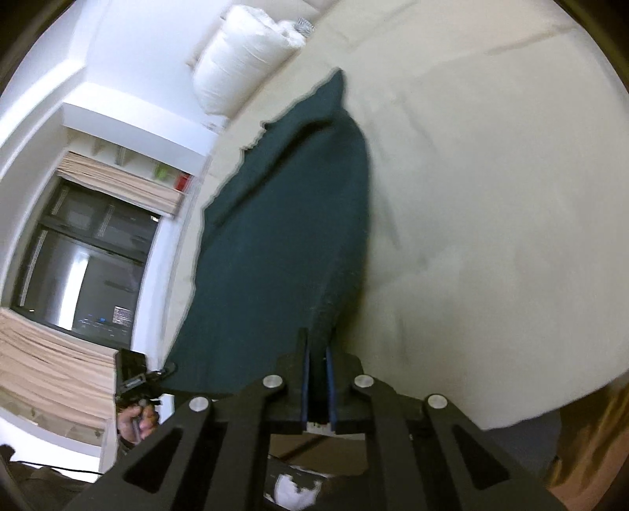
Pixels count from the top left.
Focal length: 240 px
Operator: At which pixel can you see a bed, and how far away, in inches?
Robot: x=491, y=197, 4 inches
